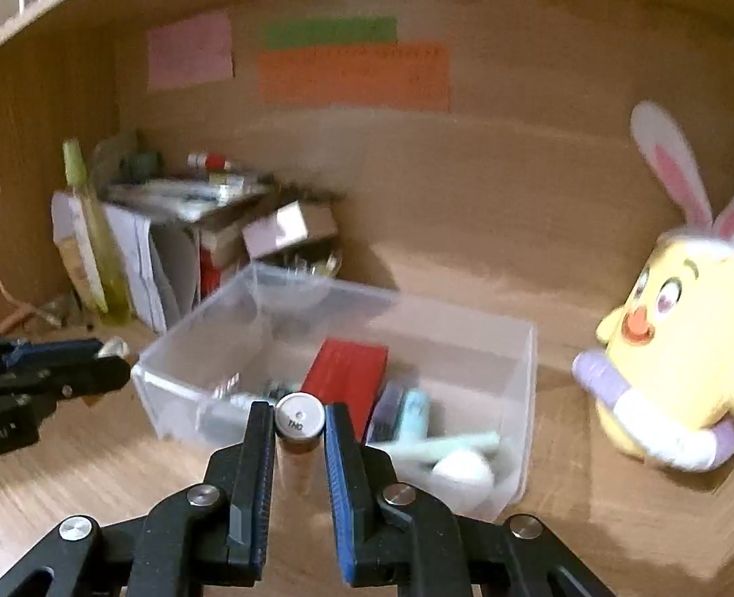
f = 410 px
Guess how far the spot at (103, 247) is from the lens. (Unit: m) A rough figure will do. 0.38
Guess how far the spot at (307, 404) is from the lens. (Unit: m) A rough figure will do. 0.12
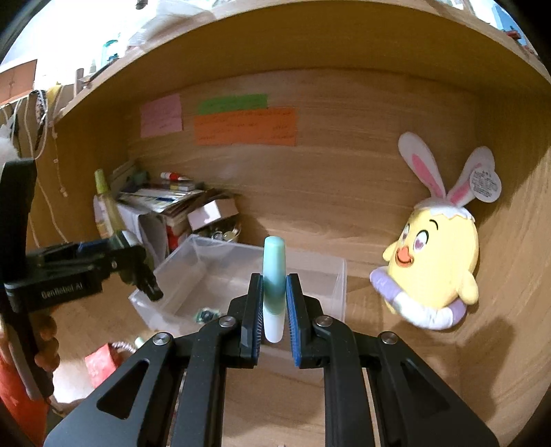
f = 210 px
Guess how far the spot at (402, 321) is from the lens. (Unit: m) A rough figure will do. 0.27
Guess how far the spot at (222, 74) is from the lens. (Unit: m) A rough figure will do. 0.29
